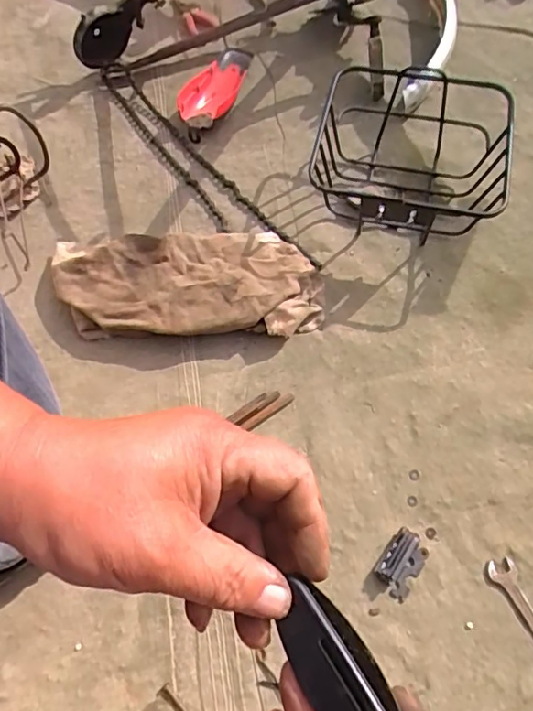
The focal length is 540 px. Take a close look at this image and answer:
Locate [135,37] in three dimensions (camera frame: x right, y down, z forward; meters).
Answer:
(-0.220, -0.533, 0.914)

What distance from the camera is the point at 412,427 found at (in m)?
0.683

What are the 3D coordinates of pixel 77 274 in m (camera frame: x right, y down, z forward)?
(-0.262, -0.113, 0.759)

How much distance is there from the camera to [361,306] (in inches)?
29.82

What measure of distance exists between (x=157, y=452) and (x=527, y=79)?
953 millimetres

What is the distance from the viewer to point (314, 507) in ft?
0.742

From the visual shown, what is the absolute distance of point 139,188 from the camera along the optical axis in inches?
33.98

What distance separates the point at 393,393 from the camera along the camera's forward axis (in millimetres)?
707

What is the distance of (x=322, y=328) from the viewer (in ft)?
2.453

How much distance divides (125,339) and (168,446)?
1.835 feet

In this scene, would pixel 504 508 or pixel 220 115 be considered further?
pixel 220 115

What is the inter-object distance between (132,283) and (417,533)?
0.493 meters

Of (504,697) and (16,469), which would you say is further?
(504,697)

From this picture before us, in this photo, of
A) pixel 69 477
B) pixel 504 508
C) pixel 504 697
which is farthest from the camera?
pixel 504 508

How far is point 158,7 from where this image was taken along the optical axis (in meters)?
0.888

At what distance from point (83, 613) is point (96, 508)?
50.9 cm

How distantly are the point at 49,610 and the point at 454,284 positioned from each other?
65.6cm

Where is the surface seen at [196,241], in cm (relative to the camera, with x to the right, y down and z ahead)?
(-9.9, -16.3, 77.4)

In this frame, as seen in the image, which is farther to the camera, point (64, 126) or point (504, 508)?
point (64, 126)

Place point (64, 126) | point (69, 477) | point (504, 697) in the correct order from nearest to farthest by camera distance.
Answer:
point (69, 477), point (504, 697), point (64, 126)

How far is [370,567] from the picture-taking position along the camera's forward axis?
63.1 centimetres

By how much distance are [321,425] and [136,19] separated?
2.365 feet

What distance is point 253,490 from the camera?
0.737ft
